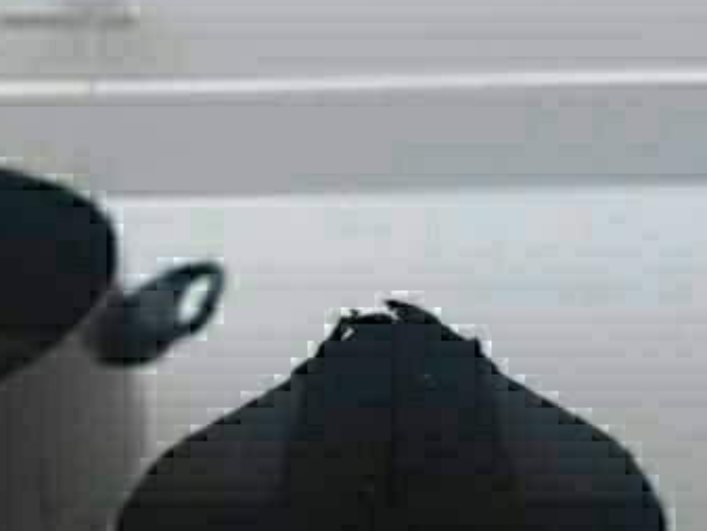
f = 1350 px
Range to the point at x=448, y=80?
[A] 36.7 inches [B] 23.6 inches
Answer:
A
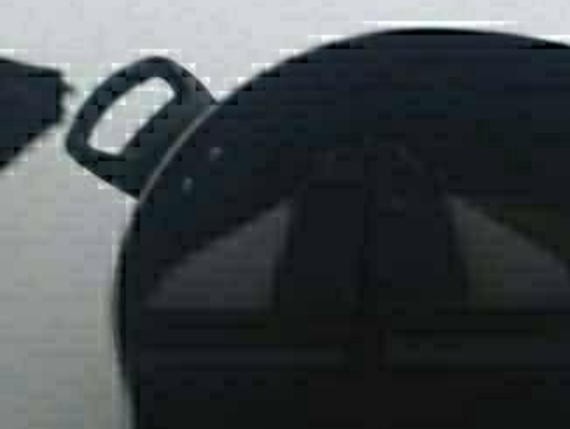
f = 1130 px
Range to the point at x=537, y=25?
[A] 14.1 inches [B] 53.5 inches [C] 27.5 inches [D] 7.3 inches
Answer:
C
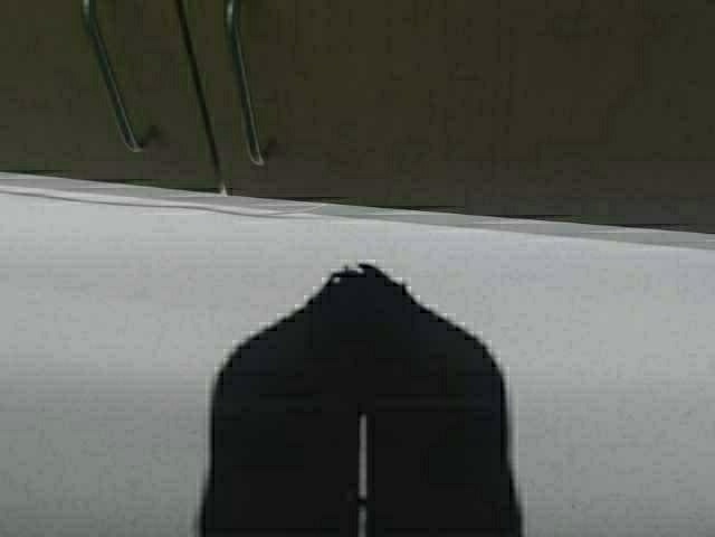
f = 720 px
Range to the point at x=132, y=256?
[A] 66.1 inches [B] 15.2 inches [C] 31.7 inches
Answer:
C
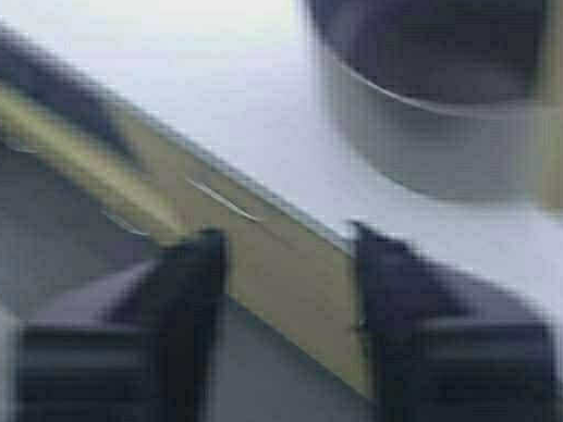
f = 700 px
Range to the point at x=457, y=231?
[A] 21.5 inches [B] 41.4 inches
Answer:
A
